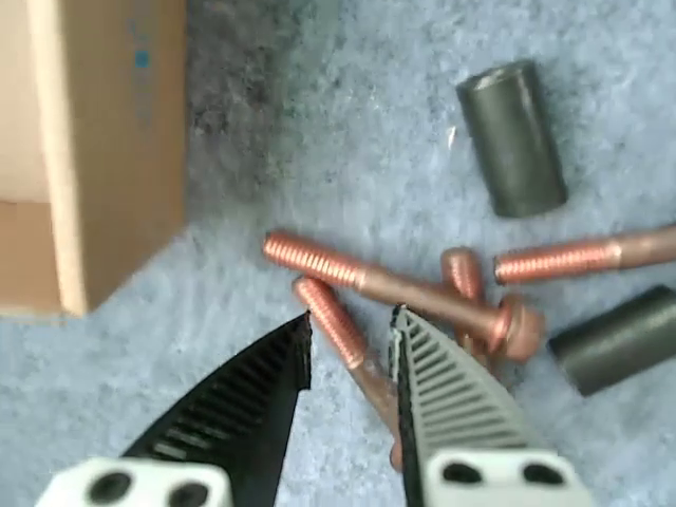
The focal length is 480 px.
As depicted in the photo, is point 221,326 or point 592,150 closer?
point 592,150

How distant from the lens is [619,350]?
123 millimetres

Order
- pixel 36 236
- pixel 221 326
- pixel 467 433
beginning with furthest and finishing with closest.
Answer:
pixel 221 326 > pixel 36 236 > pixel 467 433

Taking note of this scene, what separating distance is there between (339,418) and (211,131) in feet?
0.321

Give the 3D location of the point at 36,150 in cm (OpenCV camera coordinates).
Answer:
(-8.0, -2.7, 12.7)

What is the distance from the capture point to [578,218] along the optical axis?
0.125 m

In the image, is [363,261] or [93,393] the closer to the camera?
[363,261]

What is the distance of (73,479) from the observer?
71mm

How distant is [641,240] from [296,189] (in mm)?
88

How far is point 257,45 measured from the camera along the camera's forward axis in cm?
11.4

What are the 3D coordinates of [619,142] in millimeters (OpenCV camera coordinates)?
(69, -27, 117)

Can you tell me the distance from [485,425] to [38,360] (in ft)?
0.471

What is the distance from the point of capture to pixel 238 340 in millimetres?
148

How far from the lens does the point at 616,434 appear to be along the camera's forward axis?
151 mm

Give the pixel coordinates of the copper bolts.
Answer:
[359, 279]

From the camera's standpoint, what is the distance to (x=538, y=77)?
0.102 m

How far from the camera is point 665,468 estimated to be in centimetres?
15.5

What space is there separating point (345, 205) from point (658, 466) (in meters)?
0.135
